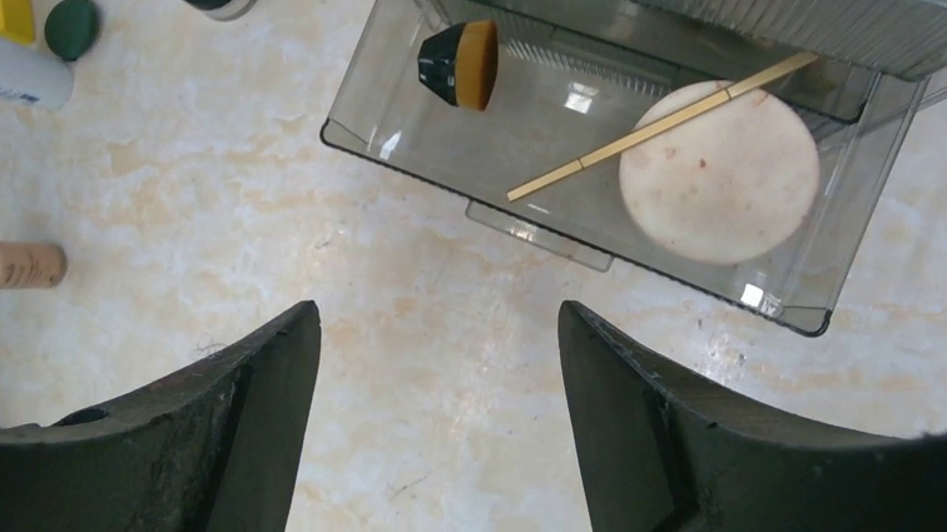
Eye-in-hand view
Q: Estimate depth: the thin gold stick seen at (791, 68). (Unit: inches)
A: 9.6 inches.
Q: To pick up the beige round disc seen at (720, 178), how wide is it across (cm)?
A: 8.5 centimeters.
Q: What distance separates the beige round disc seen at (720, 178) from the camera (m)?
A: 0.255 meters.
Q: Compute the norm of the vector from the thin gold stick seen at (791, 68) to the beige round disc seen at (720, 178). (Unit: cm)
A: 5.7 centimeters.
